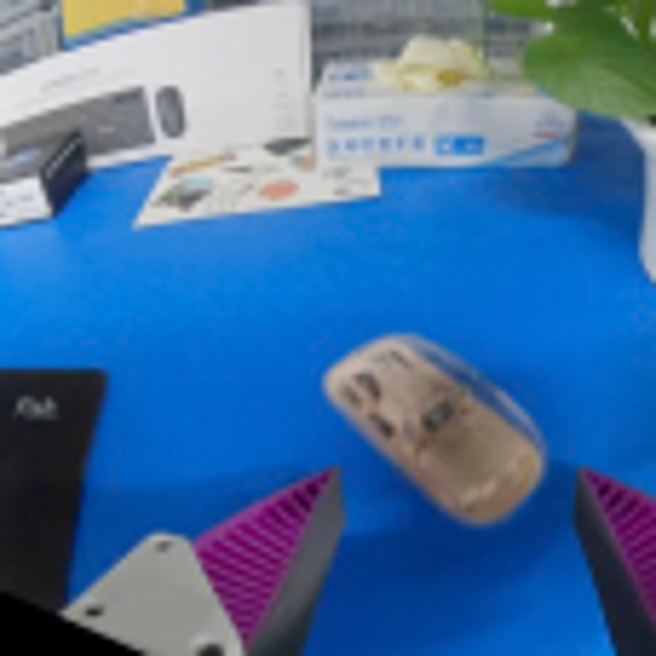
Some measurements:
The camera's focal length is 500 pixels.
Prompt: What distance is the surface at column 440, row 635 from the camera at?
[A] 109 millimetres
[B] 241 millimetres
[C] 162 millimetres
Response: C

Prompt: What distance is the surface at column 451, row 169 from the camera at?
[A] 407 millimetres
[B] 247 millimetres
[C] 672 millimetres
[D] 1109 millimetres
Response: A

Prompt: What distance is the surface at column 445, row 140 from the camera at?
[A] 1018 millimetres
[B] 392 millimetres
[C] 632 millimetres
Response: B

Prompt: What distance is the surface at column 440, row 146 from the camera at?
[A] 1897 millimetres
[B] 1126 millimetres
[C] 396 millimetres
[D] 668 millimetres
Response: C

Prompt: What distance is the surface at column 555, row 434 from the camera at?
[A] 61 millimetres
[B] 216 millimetres
[C] 115 millimetres
Response: B

